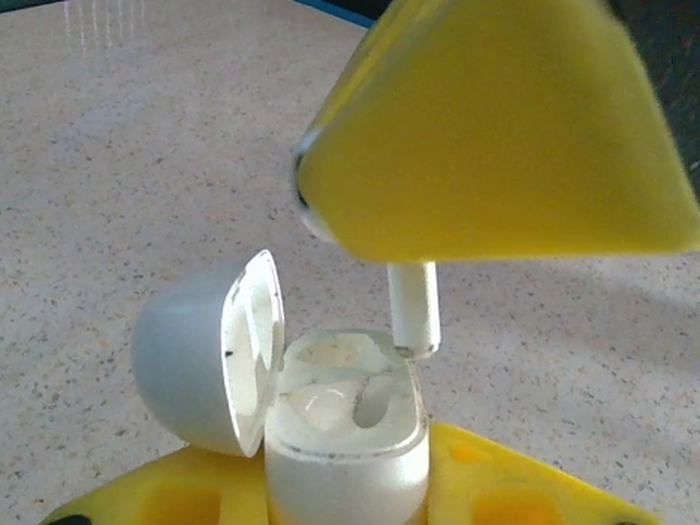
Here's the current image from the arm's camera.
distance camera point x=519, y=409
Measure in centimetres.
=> The depth is 30.3 cm.
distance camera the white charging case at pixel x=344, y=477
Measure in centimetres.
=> The depth is 6.3 cm.
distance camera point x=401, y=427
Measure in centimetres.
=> The depth is 6.8 cm.
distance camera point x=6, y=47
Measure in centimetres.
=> The depth is 49.6 cm.
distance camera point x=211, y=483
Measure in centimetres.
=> The depth is 6.9 cm.
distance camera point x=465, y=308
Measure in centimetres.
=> The depth is 35.3 cm.
